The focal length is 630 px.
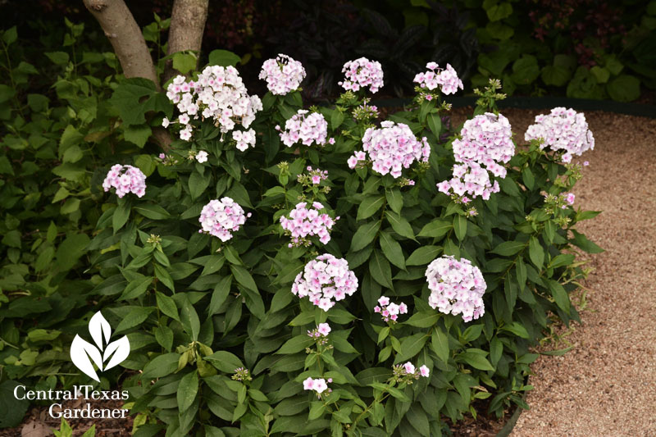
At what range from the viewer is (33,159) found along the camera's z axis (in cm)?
430

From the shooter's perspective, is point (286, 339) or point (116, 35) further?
point (116, 35)

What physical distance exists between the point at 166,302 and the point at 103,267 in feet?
1.80

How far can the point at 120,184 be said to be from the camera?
2.46 m

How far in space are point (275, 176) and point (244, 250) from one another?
49 centimetres

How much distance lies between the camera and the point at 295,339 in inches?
90.1

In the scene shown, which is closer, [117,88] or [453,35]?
[117,88]

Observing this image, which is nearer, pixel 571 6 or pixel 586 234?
pixel 586 234

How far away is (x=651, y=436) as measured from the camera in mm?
2838

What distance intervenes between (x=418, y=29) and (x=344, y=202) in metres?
3.78

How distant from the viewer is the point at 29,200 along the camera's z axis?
400 cm

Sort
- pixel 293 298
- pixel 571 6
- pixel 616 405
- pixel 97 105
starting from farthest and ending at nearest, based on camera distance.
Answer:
pixel 571 6, pixel 97 105, pixel 616 405, pixel 293 298

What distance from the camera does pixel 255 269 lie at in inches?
103

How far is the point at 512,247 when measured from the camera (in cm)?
263

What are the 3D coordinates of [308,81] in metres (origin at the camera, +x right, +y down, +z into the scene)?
(-0.18, -1.25, 5.74)

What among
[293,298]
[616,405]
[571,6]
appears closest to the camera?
[293,298]

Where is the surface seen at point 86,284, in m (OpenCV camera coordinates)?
(-1.30, 0.35, 3.38)

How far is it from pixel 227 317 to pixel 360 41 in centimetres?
446

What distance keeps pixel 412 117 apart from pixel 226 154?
0.87 metres

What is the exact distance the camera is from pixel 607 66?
6.02m

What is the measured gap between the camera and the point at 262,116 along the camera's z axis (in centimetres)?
281

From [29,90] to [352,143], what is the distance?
3.99 metres

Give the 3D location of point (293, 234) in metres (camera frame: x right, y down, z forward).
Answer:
(-0.12, 0.06, 2.22)
